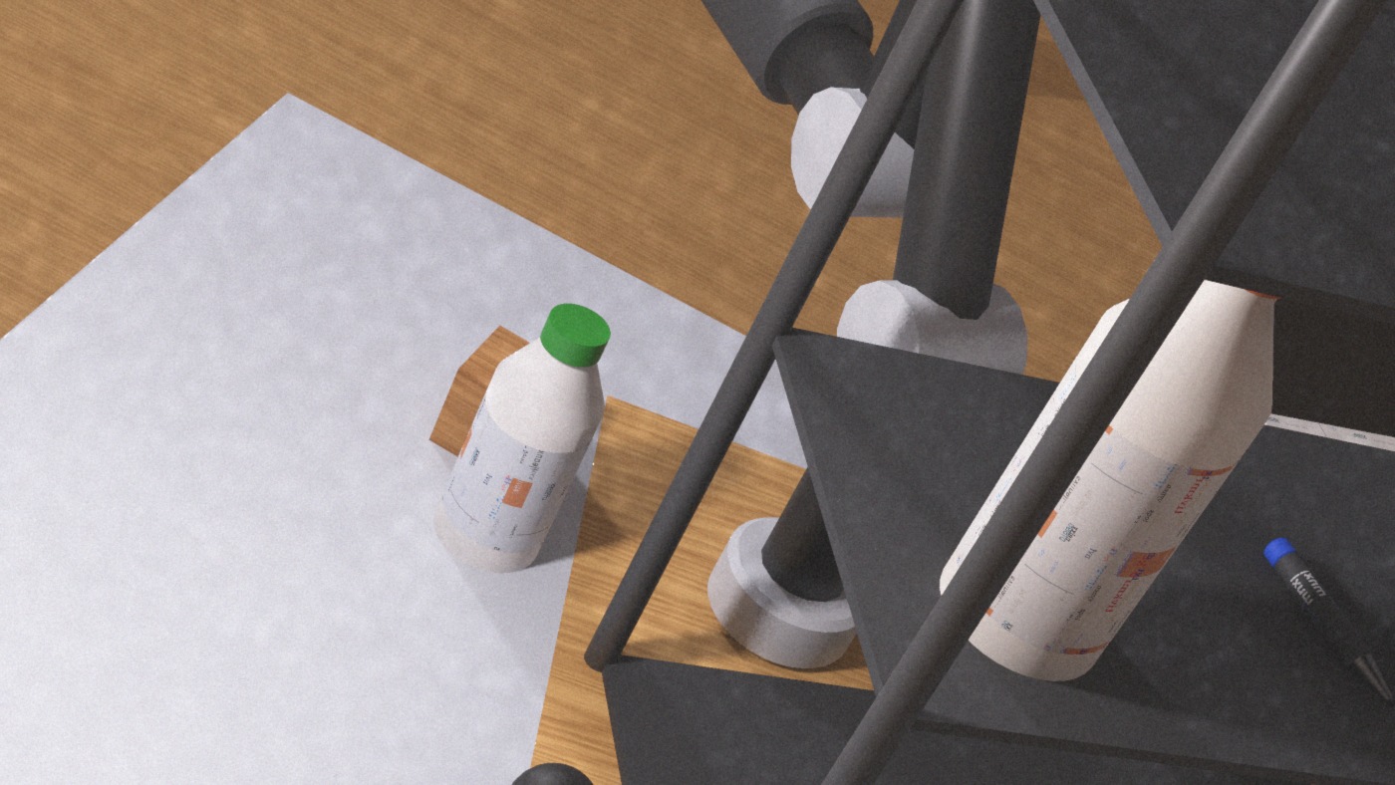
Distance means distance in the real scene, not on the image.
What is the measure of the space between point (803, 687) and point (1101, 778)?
16.5 centimetres

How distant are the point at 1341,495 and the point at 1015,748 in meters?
0.22

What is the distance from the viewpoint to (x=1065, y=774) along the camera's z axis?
1118mm

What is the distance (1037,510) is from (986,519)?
4.33 inches

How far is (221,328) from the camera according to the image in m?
1.14

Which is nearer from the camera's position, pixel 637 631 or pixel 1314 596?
pixel 1314 596

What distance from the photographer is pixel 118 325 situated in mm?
1113

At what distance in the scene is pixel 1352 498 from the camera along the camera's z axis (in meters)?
1.01

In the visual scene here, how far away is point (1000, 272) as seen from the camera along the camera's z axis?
3.35 metres

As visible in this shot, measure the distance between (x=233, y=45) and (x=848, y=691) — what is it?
7.002 feet

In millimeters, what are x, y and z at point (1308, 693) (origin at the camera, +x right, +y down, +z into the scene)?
(244, 120, 883)

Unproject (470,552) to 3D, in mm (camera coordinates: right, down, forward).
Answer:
(-110, 77, 1074)

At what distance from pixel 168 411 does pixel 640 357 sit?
29.1 centimetres

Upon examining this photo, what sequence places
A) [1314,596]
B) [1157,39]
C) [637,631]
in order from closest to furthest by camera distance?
[1157,39] → [1314,596] → [637,631]

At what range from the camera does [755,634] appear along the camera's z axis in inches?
43.14

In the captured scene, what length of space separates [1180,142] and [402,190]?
66.6 centimetres

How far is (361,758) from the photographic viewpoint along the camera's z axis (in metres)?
0.96

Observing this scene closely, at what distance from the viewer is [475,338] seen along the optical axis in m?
1.22

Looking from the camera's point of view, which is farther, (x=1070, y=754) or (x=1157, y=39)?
(x=1070, y=754)

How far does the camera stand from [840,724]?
3.553 feet

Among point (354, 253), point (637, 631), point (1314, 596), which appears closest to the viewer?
point (1314, 596)

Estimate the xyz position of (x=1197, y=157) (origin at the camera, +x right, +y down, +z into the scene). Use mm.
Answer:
(161, -76, 715)

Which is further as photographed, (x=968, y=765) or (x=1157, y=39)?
(x=968, y=765)
